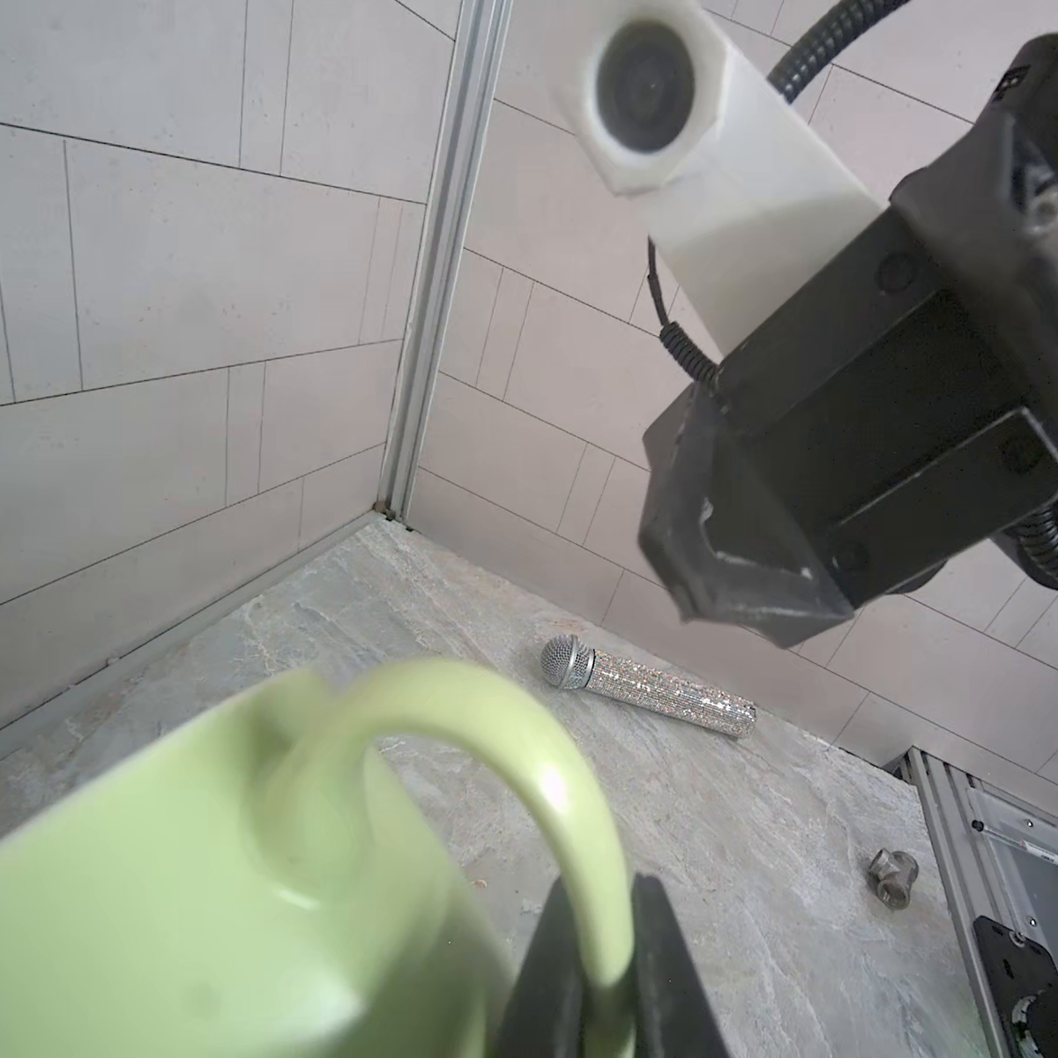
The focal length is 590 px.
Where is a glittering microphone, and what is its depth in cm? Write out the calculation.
Position in the image: (574, 666)
Edge pixels: (542, 652), (750, 730)
Apparent size = √((750 − 542)² + (730 − 652)²) = 222 px
Physical size ≈ 23.1 cm
Distance from the camera = focal length × physical size / apparent size = 590 × 23.1 / 222 = 61.4 cm
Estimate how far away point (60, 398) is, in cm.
35.1
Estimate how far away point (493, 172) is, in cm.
59.9
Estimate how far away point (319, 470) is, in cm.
61.6
